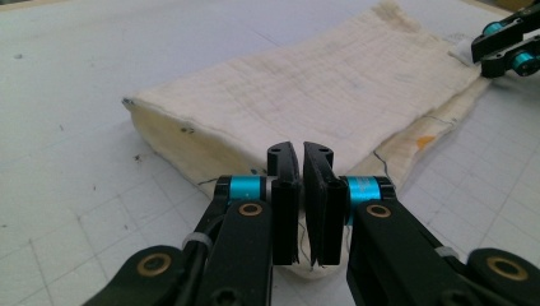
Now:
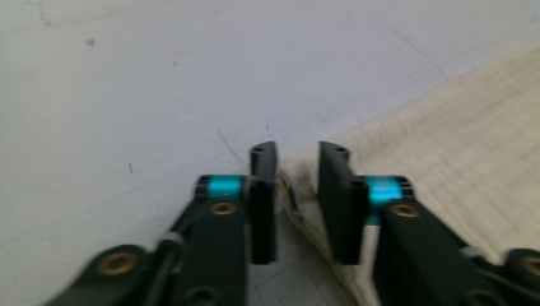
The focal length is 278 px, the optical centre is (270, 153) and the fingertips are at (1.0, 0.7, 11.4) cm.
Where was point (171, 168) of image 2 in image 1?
[93, 125]
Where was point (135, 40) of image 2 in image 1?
[58, 52]
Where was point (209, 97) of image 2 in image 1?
[120, 83]
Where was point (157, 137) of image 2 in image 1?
[81, 109]
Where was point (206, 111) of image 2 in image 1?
[118, 91]
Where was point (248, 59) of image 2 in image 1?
[150, 58]
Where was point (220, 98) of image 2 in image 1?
[129, 82]
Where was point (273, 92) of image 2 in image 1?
[168, 76]
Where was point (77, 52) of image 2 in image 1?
[7, 64]
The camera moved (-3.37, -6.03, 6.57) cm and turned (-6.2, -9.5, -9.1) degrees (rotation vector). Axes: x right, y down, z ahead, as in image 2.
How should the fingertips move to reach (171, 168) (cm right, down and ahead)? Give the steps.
Same point in image 1: (93, 125)
Lens distortion: small
With the camera's turn undone = (93, 125) rotated by (6.2, 9.5, 9.1) degrees = (157, 75)
Shift in y = 75 - 168 = -93 px
Pixels from centre = 75 - 153 = -78 px
Depth = (focal length × move down - pixels from centre × move ahead) / shift = (278 × (-6.03) - (-78) × 6.57) / (-93) = (-1676.34 - (-512.46)) / (-93) = -1163.88 / (-93) = 12.5 cm
Right of the camera = (x - centre x) × depth / focal length = (171 - 270) × 12.5 / 278 = -4.5 cm
Down from the camera = (y - centre y) × depth / focal length = (168 - 153) × 12.5 / 278 = 0.7 cm
From the fingertips = (right, down, depth) - fingertips = (-4.5, 0.7, 12.5) - (1.0, 0.7, 11.4) = (-5.5, 0.0, 1.1) cm
If I closed now, would that point be between the fingertips? no
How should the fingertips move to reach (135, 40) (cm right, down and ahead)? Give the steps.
Same point in image 1: (58, 52)
Lens distortion: small
With the camera's turn undone = (58, 52) rotated by (6.2, 9.5, 9.1) degrees = (134, 1)
Shift in y = 1 - 40 = -39 px
Pixels from centre = 1 - 153 = -152 px
Depth = (focal length × move down - pixels from centre × move ahead) / shift = (278 × (-6.03) - (-152) × 6.57) / (-39) = (-1676.34 - (-998.64)) / (-39) = -677.7 / (-39) = 17.4 cm
Right of the camera = (x - centre x) × depth / focal length = (135 - 270) × 17.4 / 278 = -8.4 cm
Down from the camera = (y - centre y) × depth / focal length = (40 - 153) × 17.4 / 278 = -7.1 cm
From the fingertips = (right, down, depth) - fingertips = (-8.4, -7.1, 17.4) - (1.0, 0.7, 11.4) = (-9.4, -7.8, 6.0) cm
If I closed now, would that point be between the fingertips? no
